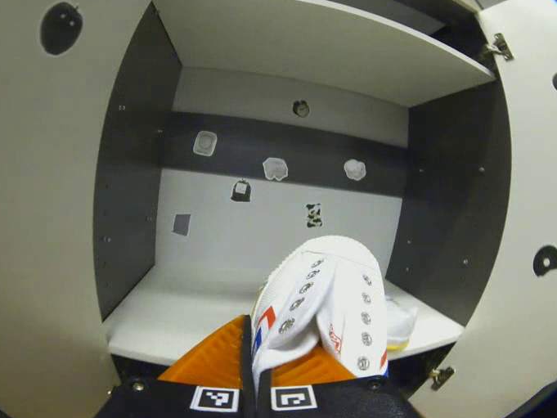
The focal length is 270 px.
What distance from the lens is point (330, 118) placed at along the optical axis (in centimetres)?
47.9

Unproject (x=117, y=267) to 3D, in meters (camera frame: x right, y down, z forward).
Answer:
(-0.207, 0.088, 0.286)

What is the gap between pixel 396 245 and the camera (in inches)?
21.17

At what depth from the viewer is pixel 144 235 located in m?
0.397

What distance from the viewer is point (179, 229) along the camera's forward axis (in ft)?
1.560

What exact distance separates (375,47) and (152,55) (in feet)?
1.041

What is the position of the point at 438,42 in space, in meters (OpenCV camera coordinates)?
(0.235, -0.258, 0.242)

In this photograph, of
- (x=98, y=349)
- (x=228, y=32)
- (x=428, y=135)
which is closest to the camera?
(x=98, y=349)

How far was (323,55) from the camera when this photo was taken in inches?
13.68

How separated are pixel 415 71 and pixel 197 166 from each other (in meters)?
0.436

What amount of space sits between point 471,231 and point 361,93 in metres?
0.363

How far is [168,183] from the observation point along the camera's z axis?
0.457 metres

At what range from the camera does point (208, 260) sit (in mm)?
494

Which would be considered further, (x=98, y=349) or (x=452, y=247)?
(x=452, y=247)

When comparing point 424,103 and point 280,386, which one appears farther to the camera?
point 424,103

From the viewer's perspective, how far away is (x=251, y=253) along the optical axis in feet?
1.658

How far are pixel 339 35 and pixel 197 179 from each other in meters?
0.368
